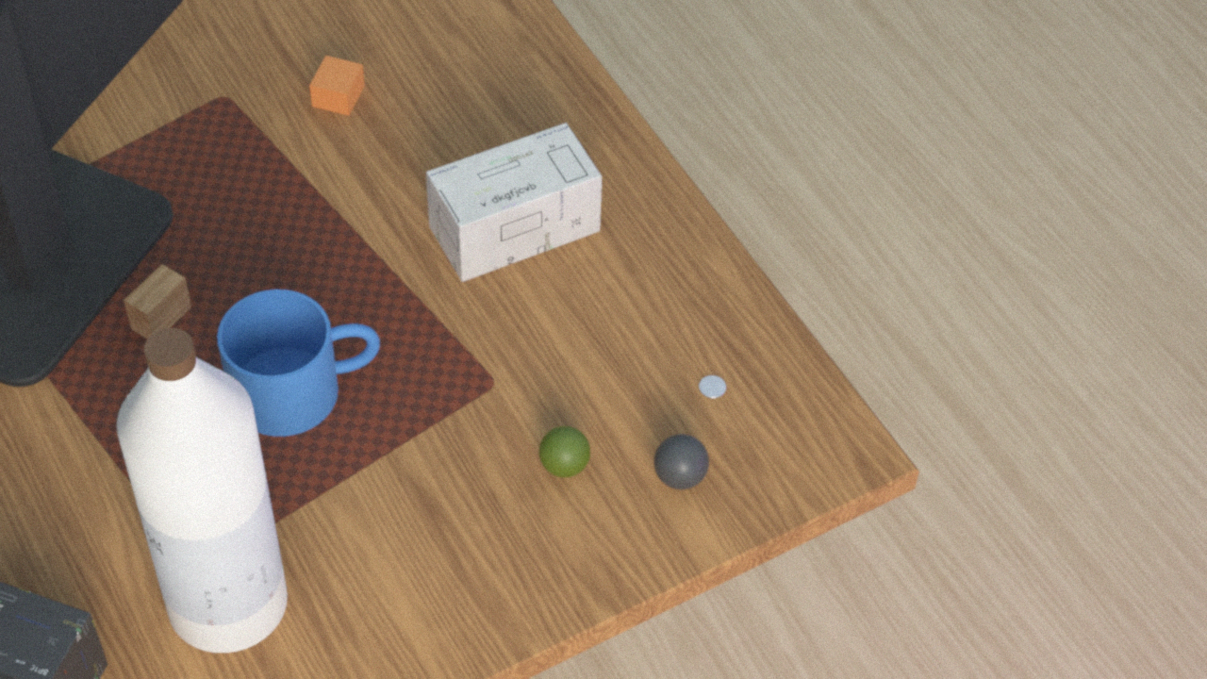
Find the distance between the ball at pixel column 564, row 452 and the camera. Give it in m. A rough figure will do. 1.6
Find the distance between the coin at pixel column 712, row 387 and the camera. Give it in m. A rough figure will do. 1.7
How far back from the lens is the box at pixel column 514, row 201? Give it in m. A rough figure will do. 1.7
